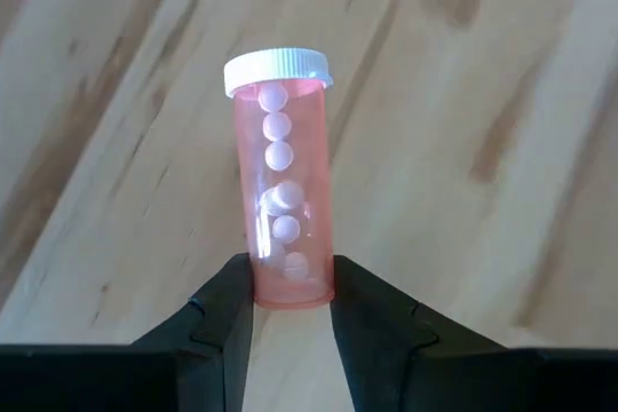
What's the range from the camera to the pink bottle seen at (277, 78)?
The depth is 89mm.
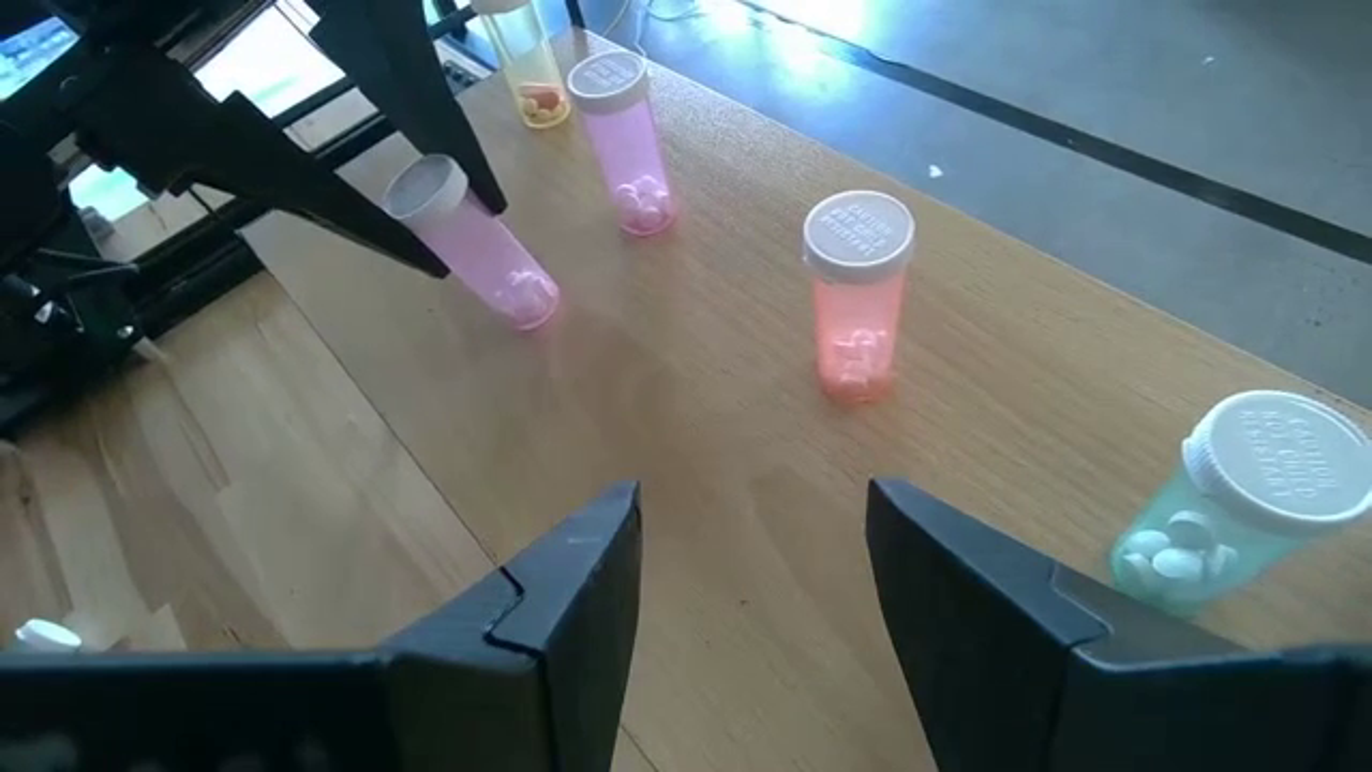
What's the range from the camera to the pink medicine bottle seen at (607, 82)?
The depth is 222mm.
